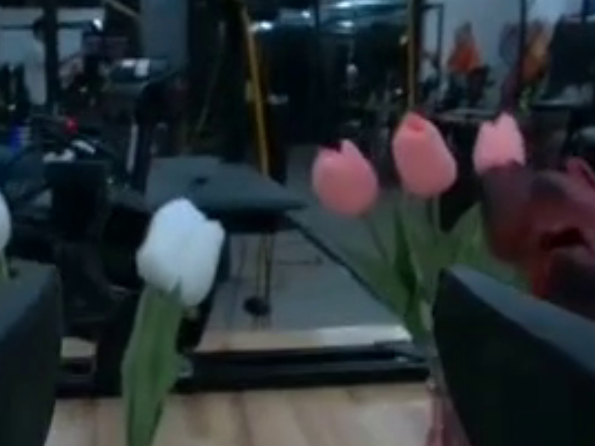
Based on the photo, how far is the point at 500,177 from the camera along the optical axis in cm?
32.9

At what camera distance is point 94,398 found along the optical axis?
2.593ft

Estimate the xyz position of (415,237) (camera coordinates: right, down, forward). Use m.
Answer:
(0.074, 0.008, 0.493)

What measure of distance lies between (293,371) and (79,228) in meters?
0.38

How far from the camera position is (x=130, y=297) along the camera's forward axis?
0.55m

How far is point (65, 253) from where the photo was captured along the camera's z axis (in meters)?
0.54

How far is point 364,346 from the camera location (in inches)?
36.96

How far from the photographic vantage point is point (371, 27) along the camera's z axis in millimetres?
5604

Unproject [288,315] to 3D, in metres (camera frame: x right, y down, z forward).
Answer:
(-0.059, 0.428, 3.467)

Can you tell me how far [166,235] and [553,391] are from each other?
0.825ft

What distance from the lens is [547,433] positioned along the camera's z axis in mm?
86

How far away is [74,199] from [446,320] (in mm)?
515

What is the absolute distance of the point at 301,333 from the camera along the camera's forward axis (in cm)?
98.9

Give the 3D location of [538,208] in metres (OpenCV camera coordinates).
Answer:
(0.082, -0.006, 0.268)

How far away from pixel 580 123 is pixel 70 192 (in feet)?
15.20

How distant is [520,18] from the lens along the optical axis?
18.501 ft

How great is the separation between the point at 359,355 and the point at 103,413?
0.32 meters
